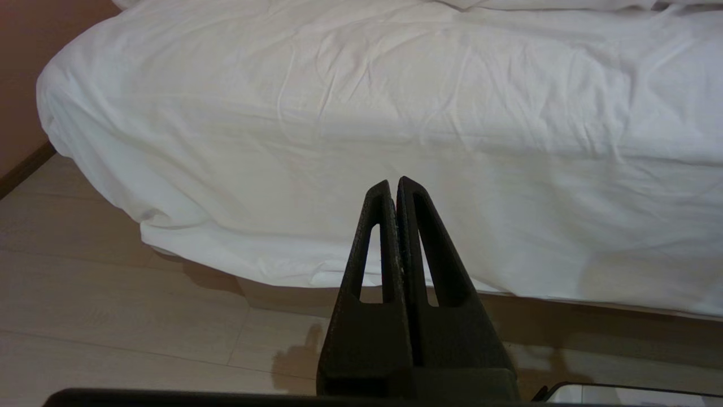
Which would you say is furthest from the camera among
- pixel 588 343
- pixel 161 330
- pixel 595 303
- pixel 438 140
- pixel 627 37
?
pixel 161 330

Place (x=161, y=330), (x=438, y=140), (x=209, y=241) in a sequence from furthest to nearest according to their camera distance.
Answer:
(x=161, y=330), (x=209, y=241), (x=438, y=140)

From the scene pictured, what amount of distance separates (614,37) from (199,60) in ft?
1.571

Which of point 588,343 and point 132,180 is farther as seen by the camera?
point 588,343

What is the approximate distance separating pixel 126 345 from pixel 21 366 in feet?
0.685

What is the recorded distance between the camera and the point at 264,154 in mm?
427

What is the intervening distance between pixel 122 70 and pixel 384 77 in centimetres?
31.9

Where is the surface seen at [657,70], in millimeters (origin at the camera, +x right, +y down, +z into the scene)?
(298, -140, 369)

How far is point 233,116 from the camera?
0.408 m

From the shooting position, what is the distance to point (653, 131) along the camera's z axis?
347 millimetres

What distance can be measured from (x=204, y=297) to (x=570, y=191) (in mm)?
767

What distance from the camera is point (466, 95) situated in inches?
14.68

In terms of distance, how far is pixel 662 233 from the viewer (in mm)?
397

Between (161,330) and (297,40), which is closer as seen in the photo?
(297,40)

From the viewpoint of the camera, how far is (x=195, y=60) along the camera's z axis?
430 mm

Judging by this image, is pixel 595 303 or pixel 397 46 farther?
pixel 595 303

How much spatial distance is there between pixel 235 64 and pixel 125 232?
772 millimetres

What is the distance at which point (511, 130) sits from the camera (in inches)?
14.25

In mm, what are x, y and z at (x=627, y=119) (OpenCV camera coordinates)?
(255, -86, 351)

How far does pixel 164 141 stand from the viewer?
17.47 inches

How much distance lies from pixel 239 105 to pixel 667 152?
0.432 meters

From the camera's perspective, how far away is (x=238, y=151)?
43.2 centimetres

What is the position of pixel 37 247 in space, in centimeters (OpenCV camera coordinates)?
(-84.8, 10.1, 95.7)
